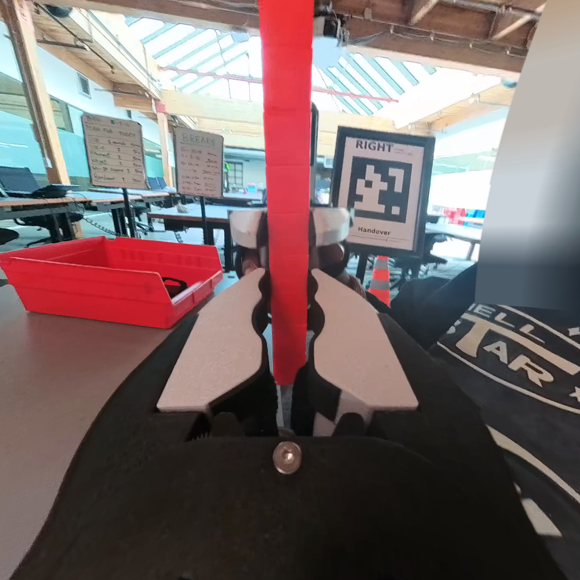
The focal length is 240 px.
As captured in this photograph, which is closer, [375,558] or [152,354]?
[375,558]

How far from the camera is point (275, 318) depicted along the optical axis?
130mm

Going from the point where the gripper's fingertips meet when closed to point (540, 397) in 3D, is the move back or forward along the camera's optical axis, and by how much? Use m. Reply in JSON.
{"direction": "forward", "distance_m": 0.031}

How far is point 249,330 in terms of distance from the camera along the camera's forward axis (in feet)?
0.283

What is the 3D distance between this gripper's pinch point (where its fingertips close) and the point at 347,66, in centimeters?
626.7

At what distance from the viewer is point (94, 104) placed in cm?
499.3

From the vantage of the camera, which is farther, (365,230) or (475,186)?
(475,186)

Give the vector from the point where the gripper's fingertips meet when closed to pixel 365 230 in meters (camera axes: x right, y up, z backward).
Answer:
(0.190, 0.137, -0.462)

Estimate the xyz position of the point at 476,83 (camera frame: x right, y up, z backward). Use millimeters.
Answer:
(3210, 3554, -4194)

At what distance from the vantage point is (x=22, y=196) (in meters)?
2.015

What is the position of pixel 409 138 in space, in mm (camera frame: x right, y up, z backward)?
(298, 377, -607)

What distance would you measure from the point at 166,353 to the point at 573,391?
0.254m

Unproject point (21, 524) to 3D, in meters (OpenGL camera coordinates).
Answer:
(-0.185, -0.161, -0.167)

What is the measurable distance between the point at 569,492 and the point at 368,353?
0.179 meters

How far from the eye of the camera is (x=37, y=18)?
3563 mm

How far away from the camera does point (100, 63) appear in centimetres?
464.3

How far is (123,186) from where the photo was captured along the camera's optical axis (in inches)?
50.67

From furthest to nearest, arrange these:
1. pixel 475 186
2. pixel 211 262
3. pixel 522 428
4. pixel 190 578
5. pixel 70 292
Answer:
pixel 475 186
pixel 211 262
pixel 70 292
pixel 522 428
pixel 190 578

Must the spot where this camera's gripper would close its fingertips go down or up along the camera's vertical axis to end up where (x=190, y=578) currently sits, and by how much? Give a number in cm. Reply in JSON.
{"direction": "down", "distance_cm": 5.3}

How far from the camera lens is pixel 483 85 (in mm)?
4160

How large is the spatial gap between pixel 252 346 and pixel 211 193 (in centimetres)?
153.4

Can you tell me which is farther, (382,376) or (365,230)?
(365,230)

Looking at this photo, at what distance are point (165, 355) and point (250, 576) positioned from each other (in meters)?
0.057

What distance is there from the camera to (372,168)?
606 mm

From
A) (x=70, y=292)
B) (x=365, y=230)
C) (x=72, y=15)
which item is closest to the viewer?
(x=70, y=292)

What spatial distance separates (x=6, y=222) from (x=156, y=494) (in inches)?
201.20

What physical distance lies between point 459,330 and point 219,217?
167.3cm
